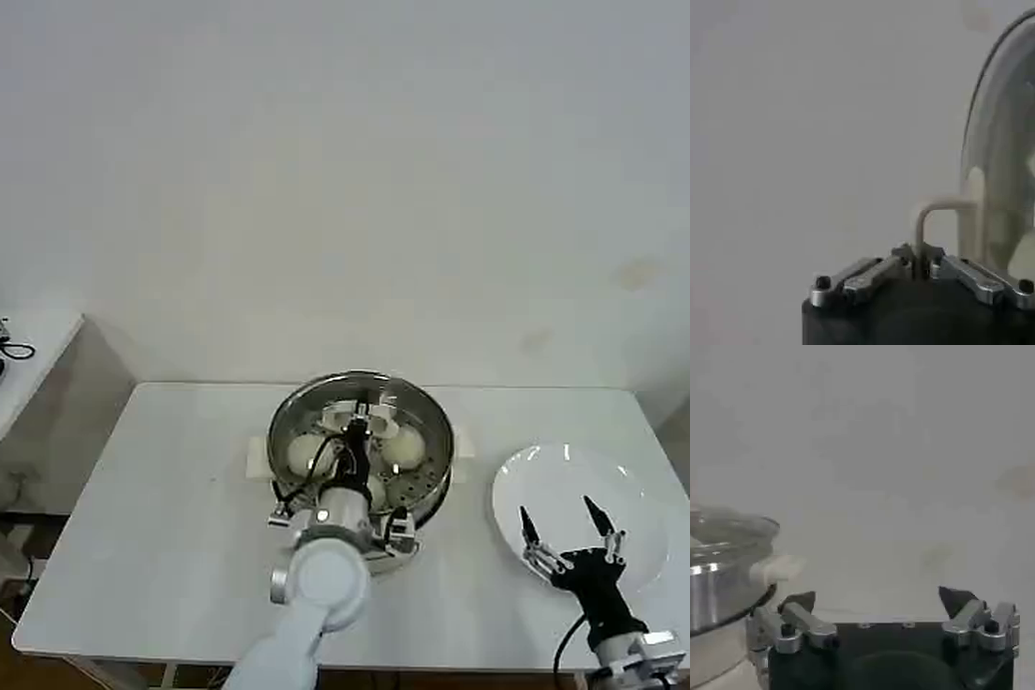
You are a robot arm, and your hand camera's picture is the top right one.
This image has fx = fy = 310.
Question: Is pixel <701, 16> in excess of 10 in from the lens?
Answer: Yes

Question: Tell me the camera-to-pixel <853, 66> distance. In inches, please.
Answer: 20.6 in

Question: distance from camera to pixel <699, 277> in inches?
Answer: 21.7 in

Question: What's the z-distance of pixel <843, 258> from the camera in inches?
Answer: 21.2 in

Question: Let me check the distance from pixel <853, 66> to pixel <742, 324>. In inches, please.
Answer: 18.9 in

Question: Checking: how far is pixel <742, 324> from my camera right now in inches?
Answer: 22.0 in

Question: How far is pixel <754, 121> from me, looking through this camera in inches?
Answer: 21.2 in

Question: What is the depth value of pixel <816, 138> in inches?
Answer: 21.0 in

